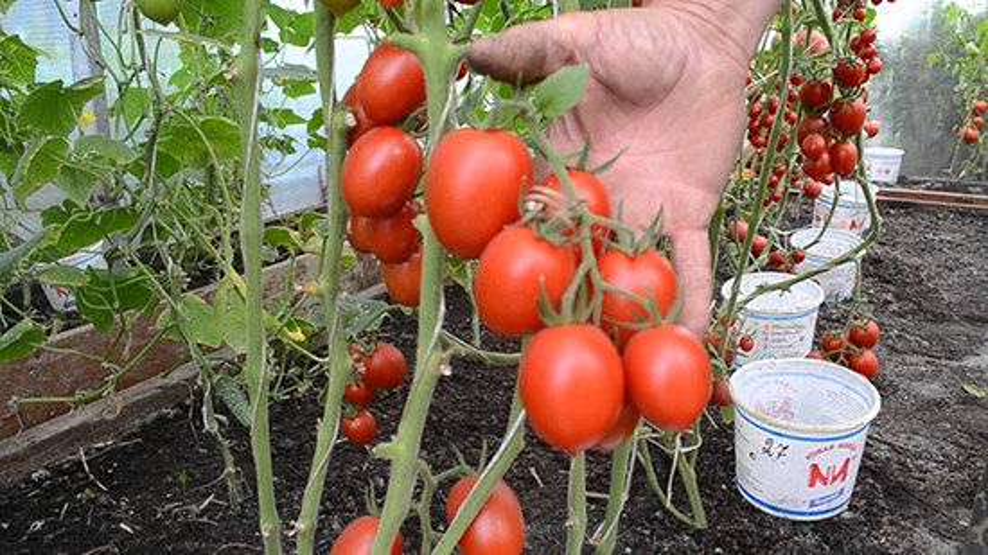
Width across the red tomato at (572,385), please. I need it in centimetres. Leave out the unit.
5.0
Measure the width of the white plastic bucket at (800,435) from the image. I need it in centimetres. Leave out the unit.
19.7
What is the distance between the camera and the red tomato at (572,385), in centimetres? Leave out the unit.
60.0
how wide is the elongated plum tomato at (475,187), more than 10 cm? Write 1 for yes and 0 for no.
0
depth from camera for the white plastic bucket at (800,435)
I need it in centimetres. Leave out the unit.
152.4
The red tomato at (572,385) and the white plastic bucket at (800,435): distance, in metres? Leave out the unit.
0.991
